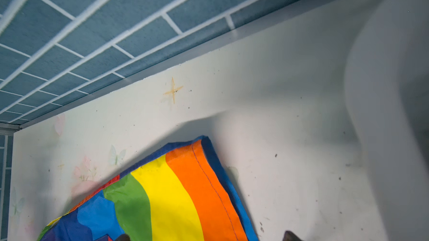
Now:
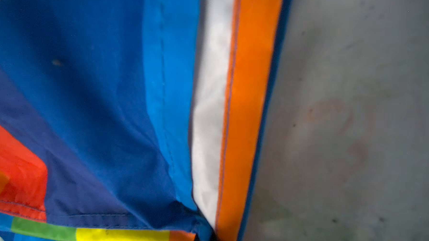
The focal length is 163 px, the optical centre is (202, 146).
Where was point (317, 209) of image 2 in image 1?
out of view
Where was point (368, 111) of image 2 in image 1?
out of view
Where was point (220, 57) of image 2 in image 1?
out of view
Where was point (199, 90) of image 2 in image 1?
out of view
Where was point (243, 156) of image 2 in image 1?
out of view
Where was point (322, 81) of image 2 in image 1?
out of view
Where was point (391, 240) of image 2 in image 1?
out of view
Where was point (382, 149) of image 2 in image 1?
out of view
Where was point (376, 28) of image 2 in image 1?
out of view
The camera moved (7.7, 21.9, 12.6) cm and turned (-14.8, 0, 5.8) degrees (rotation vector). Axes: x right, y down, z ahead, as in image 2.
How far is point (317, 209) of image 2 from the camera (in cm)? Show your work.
In image 1: out of view, so can't triangulate
Depth by eye ≈ 7.0 cm
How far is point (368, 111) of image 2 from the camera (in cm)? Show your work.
In image 1: out of view, so can't triangulate
Depth by eye ≈ 5.7 cm
